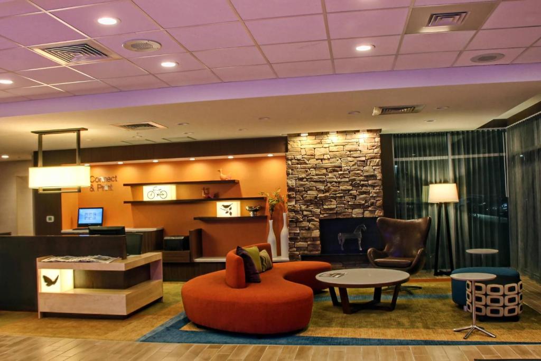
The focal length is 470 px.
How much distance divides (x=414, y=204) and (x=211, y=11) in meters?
6.34

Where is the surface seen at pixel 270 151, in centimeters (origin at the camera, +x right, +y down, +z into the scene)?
(0, -54, 874)

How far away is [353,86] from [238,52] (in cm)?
153

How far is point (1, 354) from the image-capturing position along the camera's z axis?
4609 mm

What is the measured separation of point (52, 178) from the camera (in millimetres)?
7027

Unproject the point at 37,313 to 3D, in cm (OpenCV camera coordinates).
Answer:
(-315, 180, 631)

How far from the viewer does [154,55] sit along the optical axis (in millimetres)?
4480

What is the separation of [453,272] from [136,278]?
13.4 ft

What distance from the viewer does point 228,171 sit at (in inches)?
364

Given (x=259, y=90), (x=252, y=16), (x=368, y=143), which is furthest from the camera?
(x=368, y=143)

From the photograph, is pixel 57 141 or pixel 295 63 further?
pixel 57 141

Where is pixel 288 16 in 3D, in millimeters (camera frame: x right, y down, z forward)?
(139, -1294, 3682)

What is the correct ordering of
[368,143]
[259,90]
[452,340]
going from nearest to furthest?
[452,340]
[259,90]
[368,143]

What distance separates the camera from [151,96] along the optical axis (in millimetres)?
5695

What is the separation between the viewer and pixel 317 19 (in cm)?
376

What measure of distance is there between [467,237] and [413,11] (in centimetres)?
602

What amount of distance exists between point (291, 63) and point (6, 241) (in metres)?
4.75

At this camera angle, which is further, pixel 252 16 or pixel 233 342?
pixel 233 342

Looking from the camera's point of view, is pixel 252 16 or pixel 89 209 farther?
pixel 89 209

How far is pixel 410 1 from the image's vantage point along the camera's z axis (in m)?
3.48

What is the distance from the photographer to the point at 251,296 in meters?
4.89

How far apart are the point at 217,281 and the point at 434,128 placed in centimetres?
499

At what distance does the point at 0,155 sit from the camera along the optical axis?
10.8m
